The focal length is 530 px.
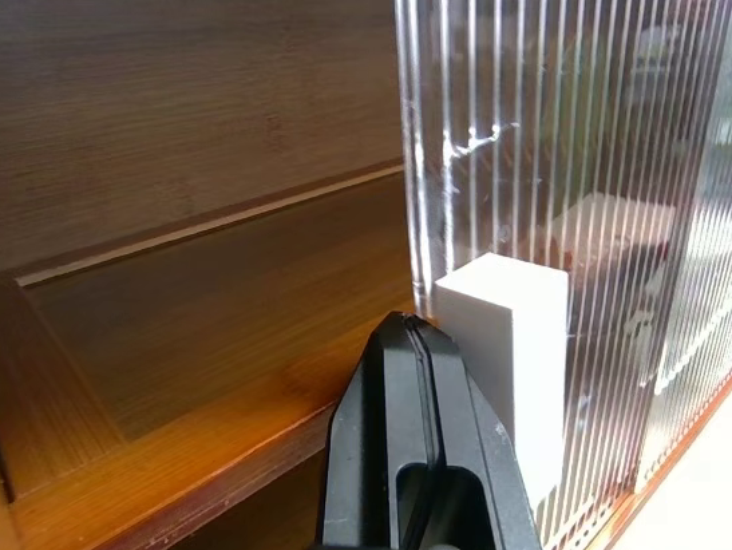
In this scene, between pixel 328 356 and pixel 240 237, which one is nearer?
pixel 328 356

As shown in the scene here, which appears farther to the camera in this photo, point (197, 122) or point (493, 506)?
point (197, 122)

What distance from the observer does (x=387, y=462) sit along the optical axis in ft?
0.23

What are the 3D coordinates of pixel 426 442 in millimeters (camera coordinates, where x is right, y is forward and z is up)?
(8, 73, -23)

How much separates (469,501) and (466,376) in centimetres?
2.1

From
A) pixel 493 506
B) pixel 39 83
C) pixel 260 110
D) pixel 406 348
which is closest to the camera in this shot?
pixel 493 506

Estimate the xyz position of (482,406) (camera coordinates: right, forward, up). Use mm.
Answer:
(18, 80, -20)

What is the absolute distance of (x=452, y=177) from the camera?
102 mm

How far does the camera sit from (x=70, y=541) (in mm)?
88

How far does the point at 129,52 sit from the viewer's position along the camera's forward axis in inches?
11.78

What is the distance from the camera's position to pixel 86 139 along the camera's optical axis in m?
0.30

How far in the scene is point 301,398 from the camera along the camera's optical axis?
11.4 centimetres

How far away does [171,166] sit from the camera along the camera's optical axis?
0.34 metres

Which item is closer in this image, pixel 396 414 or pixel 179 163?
pixel 396 414

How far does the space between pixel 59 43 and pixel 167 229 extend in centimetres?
11.5

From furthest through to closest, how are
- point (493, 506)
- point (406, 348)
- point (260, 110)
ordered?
point (260, 110) → point (406, 348) → point (493, 506)

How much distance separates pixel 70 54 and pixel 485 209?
269 mm

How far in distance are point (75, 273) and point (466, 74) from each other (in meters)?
0.25

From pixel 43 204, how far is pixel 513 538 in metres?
0.31

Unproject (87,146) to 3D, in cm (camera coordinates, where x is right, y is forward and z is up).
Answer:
(-15.7, 29.8, 7.3)

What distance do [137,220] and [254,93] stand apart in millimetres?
119

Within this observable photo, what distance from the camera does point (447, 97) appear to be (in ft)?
0.32

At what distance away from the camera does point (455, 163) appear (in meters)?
0.10
